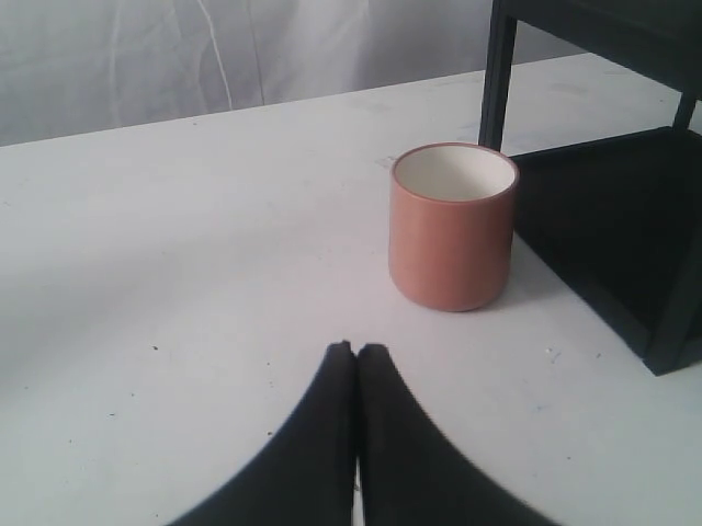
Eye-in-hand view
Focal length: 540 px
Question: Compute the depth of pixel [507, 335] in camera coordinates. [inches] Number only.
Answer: 13.7

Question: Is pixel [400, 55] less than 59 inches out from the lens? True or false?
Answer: true

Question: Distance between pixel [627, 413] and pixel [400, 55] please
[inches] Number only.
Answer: 24.9

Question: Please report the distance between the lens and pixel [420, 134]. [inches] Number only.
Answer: 24.0

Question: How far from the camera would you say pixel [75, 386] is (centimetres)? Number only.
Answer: 33.1

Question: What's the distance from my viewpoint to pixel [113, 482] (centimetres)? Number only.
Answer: 27.8

